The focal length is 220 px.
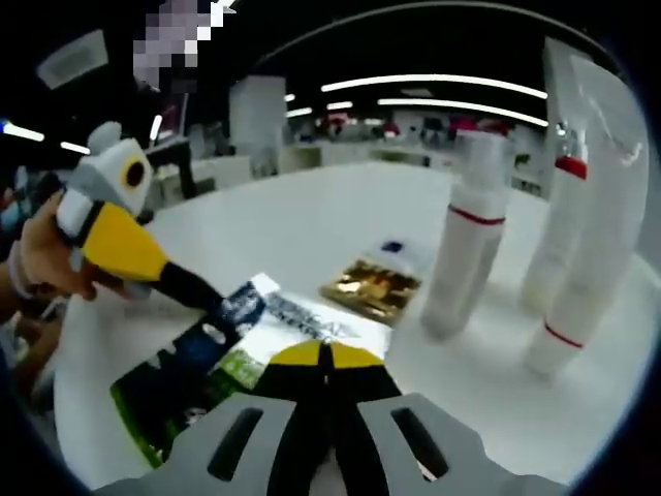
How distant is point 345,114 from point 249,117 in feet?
6.57

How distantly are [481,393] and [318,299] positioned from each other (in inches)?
5.39

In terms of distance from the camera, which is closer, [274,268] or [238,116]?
[274,268]

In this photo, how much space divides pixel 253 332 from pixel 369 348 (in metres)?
0.08

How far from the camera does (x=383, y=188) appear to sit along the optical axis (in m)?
0.50

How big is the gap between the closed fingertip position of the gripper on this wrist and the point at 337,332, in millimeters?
11

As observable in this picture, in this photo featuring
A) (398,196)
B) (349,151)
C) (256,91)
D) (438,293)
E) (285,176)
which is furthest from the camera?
(256,91)

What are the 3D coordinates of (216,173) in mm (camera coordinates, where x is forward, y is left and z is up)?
(1772, 1050, 694)

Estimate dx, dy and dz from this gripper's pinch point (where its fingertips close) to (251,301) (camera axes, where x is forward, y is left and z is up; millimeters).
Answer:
(32, 71, 14)

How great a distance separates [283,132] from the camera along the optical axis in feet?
12.81

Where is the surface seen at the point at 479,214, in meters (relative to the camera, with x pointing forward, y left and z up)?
(0.083, -0.069, 0.015)

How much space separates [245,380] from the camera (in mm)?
99

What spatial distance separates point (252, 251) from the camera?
0.784 feet

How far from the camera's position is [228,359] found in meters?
0.11

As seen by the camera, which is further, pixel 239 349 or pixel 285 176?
pixel 285 176

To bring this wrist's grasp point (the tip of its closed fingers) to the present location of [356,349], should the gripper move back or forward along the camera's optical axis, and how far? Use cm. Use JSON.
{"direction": "back", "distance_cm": 3.1}

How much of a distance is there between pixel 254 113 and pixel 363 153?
2583mm

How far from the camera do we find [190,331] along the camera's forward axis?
126 millimetres

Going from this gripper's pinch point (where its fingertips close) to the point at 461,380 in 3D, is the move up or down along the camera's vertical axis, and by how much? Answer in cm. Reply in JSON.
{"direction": "down", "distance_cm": 2.3}

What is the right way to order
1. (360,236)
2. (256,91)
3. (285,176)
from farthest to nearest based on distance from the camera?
(256,91) → (285,176) → (360,236)

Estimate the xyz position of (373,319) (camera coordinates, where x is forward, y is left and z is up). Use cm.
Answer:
(14.7, -3.1, -5.1)

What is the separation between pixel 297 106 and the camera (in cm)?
403.6

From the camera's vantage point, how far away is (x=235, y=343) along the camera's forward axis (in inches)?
4.80

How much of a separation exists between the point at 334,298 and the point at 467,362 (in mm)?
110

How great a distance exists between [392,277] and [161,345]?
20.1 cm

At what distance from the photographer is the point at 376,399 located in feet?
0.20

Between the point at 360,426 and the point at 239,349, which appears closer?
the point at 360,426
